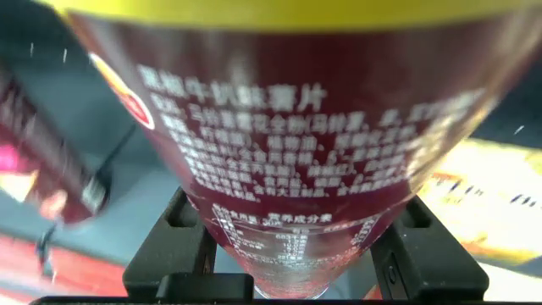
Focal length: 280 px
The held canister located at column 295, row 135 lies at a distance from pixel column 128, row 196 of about 35.7 cm.
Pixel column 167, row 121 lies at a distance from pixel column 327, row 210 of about 3.4 cm.
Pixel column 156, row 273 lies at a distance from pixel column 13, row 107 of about 23.1 cm.
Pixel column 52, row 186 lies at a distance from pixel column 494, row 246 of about 41.3 cm.
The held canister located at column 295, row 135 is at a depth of 4.0 cm.
